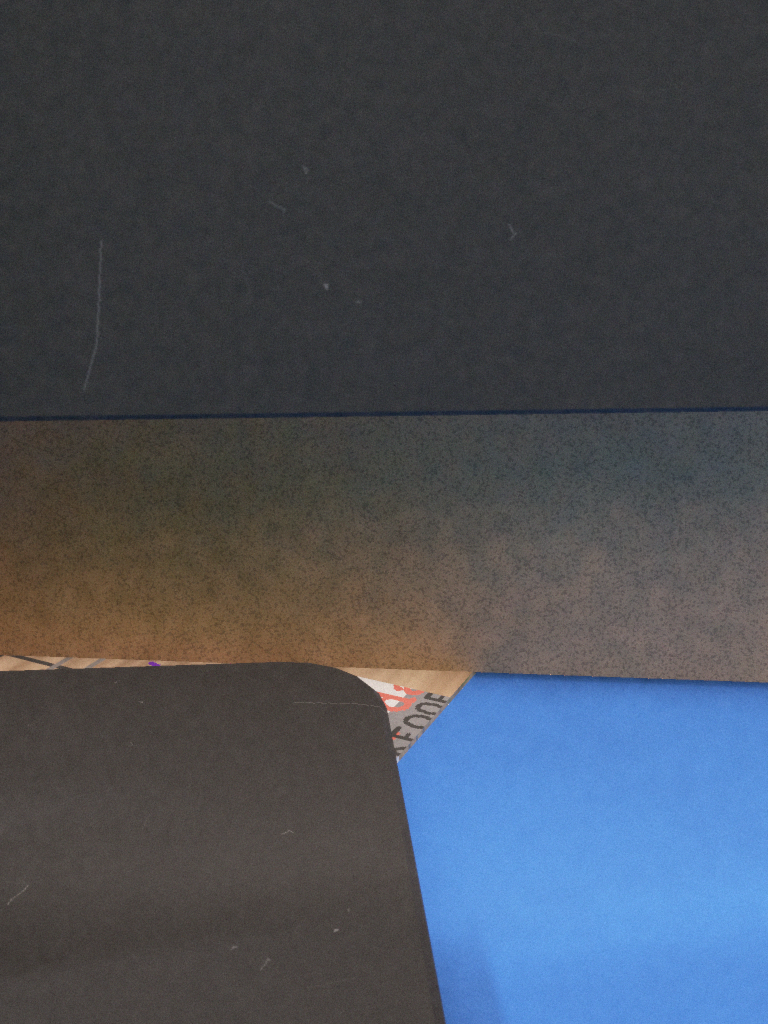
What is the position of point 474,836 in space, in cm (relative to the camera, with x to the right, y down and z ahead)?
(1.9, 6.9, 22.6)

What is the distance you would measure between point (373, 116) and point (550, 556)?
15.2 cm

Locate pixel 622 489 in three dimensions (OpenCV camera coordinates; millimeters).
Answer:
(62, -6, 276)

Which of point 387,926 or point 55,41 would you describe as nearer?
point 55,41

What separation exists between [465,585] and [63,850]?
5.02 inches

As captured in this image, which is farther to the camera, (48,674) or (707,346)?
(48,674)

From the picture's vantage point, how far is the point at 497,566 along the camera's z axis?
285 mm

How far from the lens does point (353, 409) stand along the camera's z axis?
0.170 metres

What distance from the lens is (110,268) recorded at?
160mm

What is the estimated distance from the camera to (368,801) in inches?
8.56

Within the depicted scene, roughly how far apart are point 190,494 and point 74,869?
11.4 centimetres

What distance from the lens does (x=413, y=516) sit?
28.2 centimetres

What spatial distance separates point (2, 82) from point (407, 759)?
6.67 inches

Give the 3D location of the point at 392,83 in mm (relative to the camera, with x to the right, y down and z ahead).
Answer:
(1, -63, 156)

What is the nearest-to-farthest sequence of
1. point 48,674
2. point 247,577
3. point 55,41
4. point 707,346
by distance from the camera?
point 55,41 → point 707,346 → point 48,674 → point 247,577

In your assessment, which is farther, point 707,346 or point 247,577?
point 247,577

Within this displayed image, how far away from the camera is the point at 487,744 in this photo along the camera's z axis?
0.261 metres

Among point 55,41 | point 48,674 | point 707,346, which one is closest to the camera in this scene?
point 55,41

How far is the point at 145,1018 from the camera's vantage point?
162 millimetres

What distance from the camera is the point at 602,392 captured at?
0.173 metres

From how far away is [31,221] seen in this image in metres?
0.157

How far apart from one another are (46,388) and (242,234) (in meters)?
0.039
